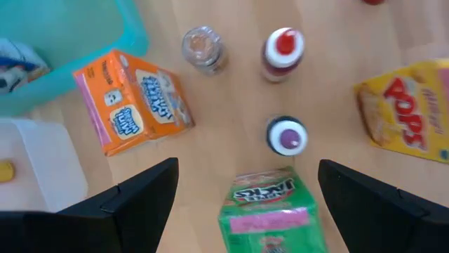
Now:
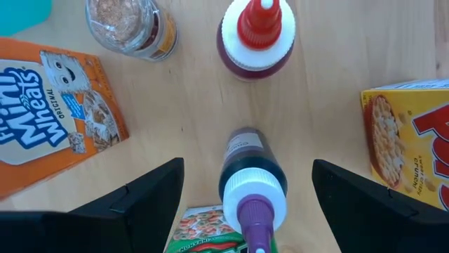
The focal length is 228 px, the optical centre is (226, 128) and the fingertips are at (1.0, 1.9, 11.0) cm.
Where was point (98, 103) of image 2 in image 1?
[180, 101]
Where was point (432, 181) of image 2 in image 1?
[397, 129]
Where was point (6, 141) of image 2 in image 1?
[155, 111]
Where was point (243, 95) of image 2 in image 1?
[271, 93]
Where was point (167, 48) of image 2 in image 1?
[223, 65]
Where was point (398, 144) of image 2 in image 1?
[378, 113]
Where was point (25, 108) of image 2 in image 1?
[157, 97]
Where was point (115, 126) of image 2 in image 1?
[188, 117]
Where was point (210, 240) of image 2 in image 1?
[258, 183]
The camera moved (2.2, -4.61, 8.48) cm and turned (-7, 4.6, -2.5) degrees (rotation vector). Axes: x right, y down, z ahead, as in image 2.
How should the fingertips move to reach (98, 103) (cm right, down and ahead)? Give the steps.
Match in image 1: (180, 101)
Lens distortion: small
Corrected for the turn = (180, 101) rotated by (7, -4.6, 2.5) degrees = (161, 69)
Shift in x = 161 - 98 = 63 px
Pixels from centre = 161 - 226 = -65 px
Depth = (focal length * move right - pixels from centre * move ahead) / shift = (228 * 2.2 - (-65) * 8.48) / 63 = (501.6 - (-551.2)) / 63 = 1052.8 / 63 = 16.7 cm
Right of the camera = (x - centre x) * depth / focal length = (98 - 226) * 16.7 / 228 = -9.4 cm
Down from the camera = (y - centre y) * depth / focal length = (103 - 128) * 16.7 / 228 = -1.8 cm
Offset = (right, down, depth) - fingertips = (-9.4, -1.8, 16.7) - (1.0, 1.9, 11.0) = (-10.4, -3.7, 5.7) cm
Would closing now pinch that exact spot? no
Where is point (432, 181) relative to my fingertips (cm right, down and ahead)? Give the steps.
Match in image 1: (397, 129)
Lens distortion: small
Corrected for the turn = (397, 129) rotated by (7, -4.6, 2.5) degrees = (371, 108)
Shift in y = 108 - 181 = -73 px
Pixels from centre = 108 - 128 = -20 px
Depth = (focal length * move down - pixels from centre * move ahead) / shift = (228 * (-4.61) - (-20) * 8.48) / (-73) = (-1051.08 - (-169.6)) / (-73) = -881.48 / (-73) = 12.1 cm
Right of the camera: about 11.1 cm
Down from the camera: about 2.8 cm
Offset = (right, down, depth) - fingertips = (11.1, 2.8, 12.1) - (1.0, 1.9, 11.0) = (10.1, 0.9, 1.1) cm
Would closing now pinch that exact spot? no
